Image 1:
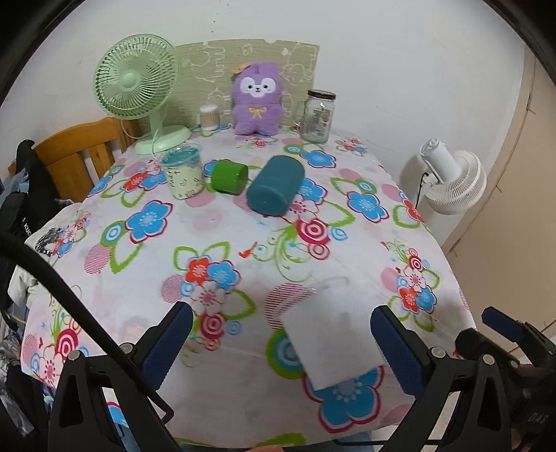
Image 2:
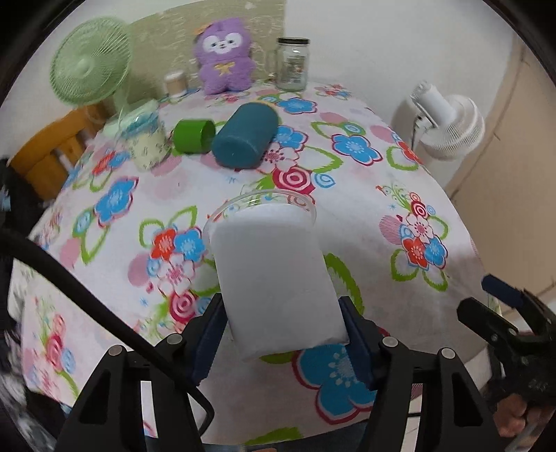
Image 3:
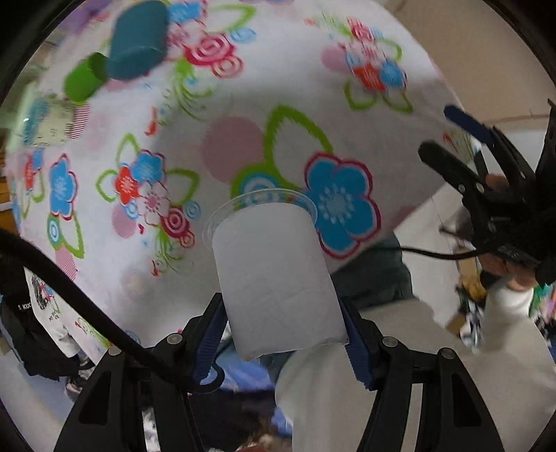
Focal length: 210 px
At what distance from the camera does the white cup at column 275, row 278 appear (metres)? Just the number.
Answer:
0.100
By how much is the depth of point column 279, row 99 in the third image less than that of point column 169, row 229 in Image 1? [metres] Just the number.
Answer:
0.124
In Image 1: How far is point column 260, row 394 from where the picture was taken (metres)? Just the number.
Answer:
0.159
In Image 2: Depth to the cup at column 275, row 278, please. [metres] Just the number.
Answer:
0.100
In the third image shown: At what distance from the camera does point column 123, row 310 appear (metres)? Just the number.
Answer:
0.206
